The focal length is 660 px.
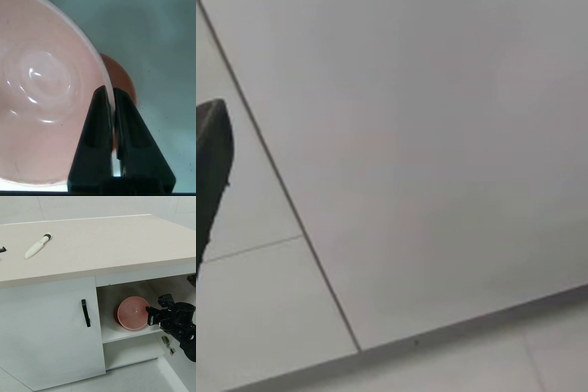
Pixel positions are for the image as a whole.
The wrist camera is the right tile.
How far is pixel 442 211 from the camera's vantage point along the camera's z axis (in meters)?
0.513

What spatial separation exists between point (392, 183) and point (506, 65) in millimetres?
122

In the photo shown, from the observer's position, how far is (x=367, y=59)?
14.66 inches

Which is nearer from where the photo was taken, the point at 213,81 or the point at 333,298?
the point at 213,81

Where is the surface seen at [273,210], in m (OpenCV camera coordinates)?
(-0.083, 0.009, 0.462)

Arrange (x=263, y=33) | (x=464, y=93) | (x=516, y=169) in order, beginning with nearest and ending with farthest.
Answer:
1. (x=263, y=33)
2. (x=464, y=93)
3. (x=516, y=169)

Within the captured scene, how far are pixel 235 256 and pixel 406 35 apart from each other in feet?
0.730

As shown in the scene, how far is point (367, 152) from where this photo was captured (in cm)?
43.5

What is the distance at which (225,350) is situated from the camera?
23.80 inches

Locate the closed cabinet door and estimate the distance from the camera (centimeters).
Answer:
(553, 19), 38.2 centimeters

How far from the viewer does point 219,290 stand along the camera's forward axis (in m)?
0.524

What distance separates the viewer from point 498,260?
0.600m

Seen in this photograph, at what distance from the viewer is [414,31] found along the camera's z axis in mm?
364

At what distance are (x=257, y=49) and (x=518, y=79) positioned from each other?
0.548ft

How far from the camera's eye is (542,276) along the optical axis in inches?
25.60

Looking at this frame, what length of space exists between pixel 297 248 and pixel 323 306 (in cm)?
9.9

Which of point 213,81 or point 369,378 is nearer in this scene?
point 213,81

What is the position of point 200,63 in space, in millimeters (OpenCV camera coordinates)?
(-101, -70, 347)
